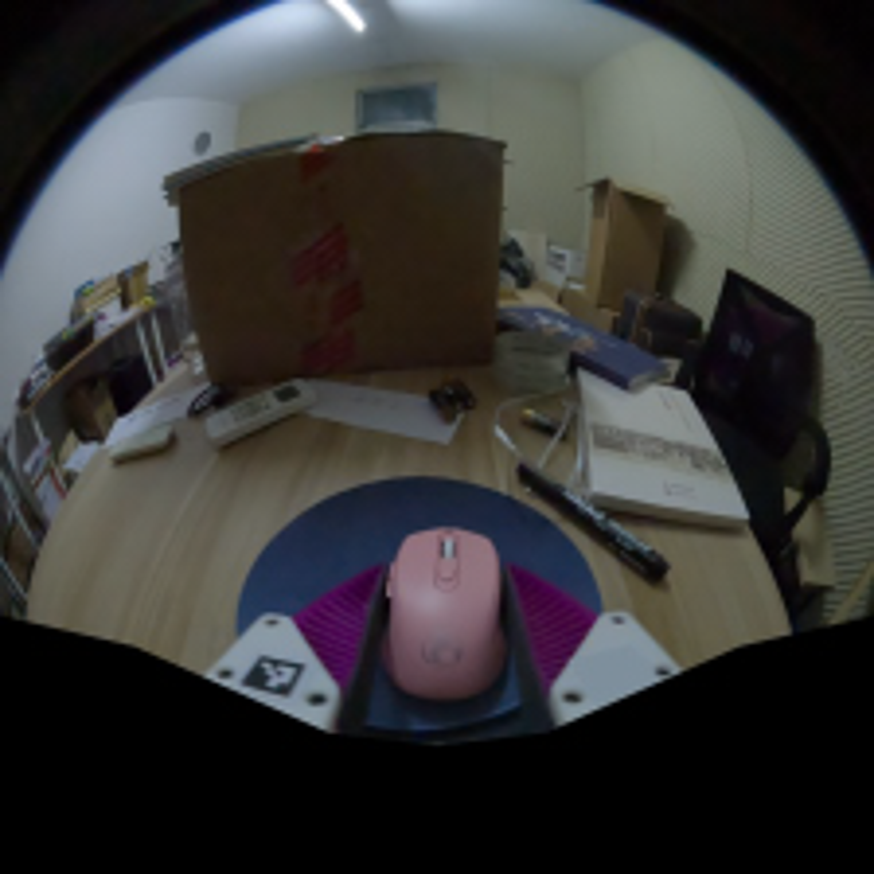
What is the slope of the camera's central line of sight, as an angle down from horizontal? About 36°
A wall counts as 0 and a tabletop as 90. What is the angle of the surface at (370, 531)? About 89°
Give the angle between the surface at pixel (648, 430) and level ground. About 1°
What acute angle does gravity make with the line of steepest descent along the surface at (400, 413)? About 89°
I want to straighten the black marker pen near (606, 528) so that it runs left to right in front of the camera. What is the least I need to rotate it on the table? About 53°
